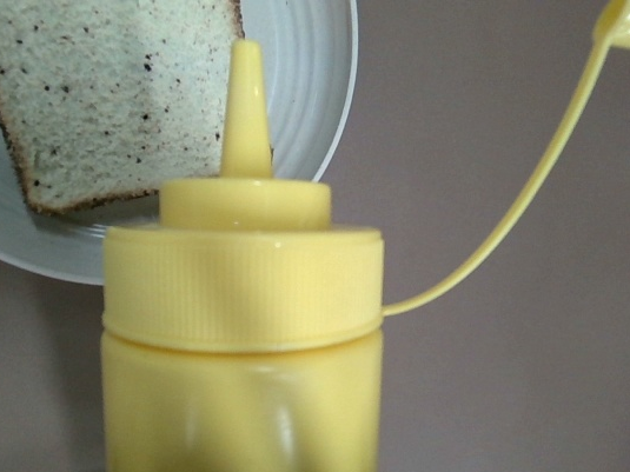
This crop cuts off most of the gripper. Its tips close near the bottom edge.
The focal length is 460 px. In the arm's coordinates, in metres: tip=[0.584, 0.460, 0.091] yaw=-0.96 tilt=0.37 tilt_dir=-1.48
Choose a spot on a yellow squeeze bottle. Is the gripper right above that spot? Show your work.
Yellow squeeze bottle: at (243, 318)
Where the gripper would land: (212, 345)
Offset right in the picture ≈ -0.020 m (measured in the arm's xy plane; from this camera angle, the point appears right of the landing spot)
Offset up in the picture ≈ 0.080 m
Picture right, in the arm's axes = (cos(yaw), sin(yaw)) = (cos(-0.96), sin(-0.96)) = (0.574, -0.819)
Picture up, in the arm's axes = (-sin(yaw), cos(yaw)) = (0.819, 0.574)
Move = offset right × picture right + offset up × picture up = -0.020 × (0.574, -0.819) + 0.080 × (0.819, 0.574) = (0.054, 0.062) m
Goal = tip + move = (0.584, 0.460) + (0.054, 0.062) = (0.638, 0.522) m
Distance to move = √(0.054² + 0.062²) = 0.082 m
Lined up (within 0.02 m)? 0.082 ≥ 0.02, so no
